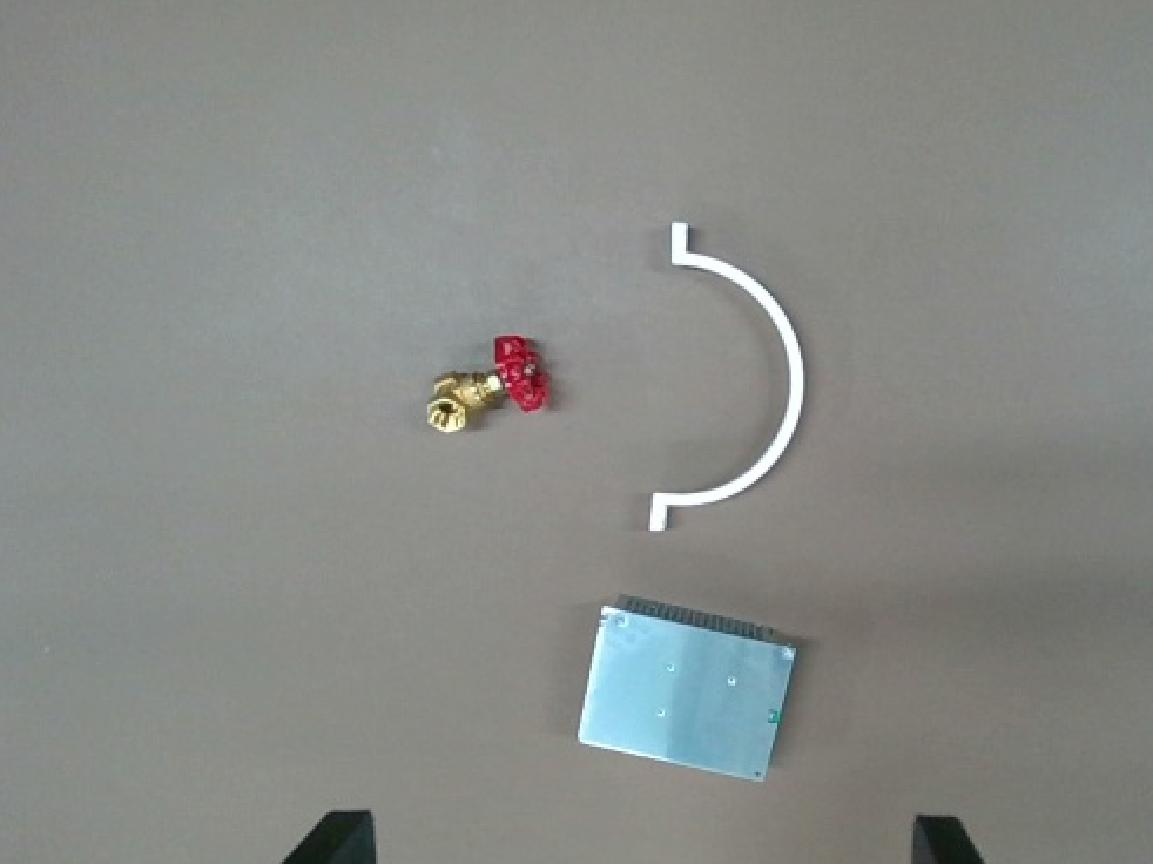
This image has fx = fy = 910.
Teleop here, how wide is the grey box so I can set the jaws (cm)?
12.8 centimeters

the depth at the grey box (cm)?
60.6 centimeters

